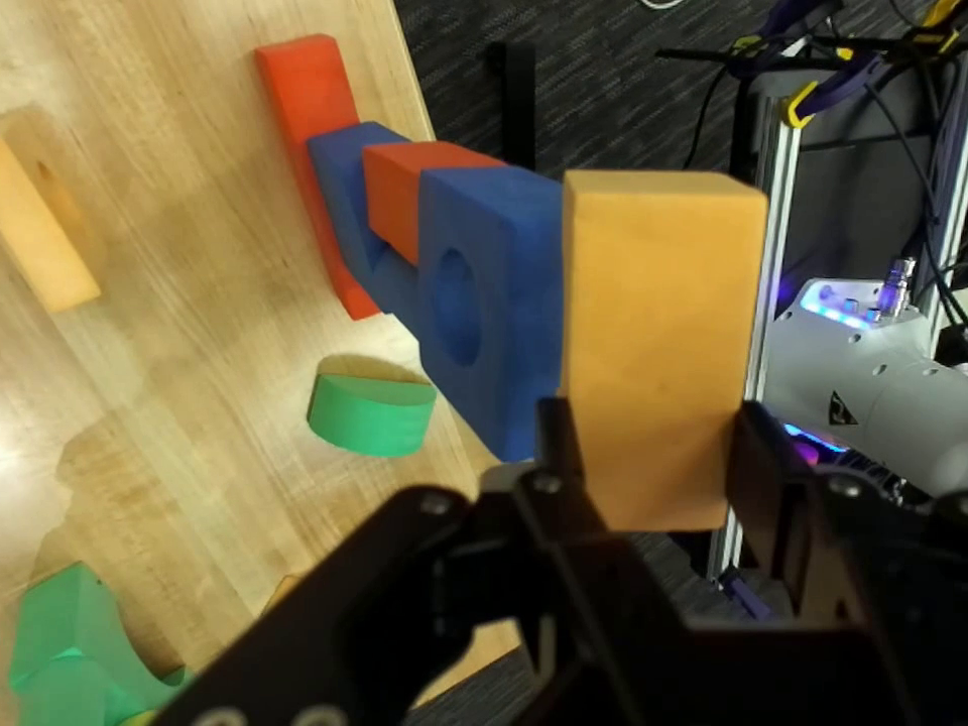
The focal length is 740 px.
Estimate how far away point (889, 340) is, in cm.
74.1
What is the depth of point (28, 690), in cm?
38.6
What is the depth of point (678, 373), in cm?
16.4
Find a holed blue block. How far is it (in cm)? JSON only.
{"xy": [380, 268], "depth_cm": 33.3}
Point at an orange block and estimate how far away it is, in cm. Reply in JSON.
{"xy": [398, 162], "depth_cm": 27.7}
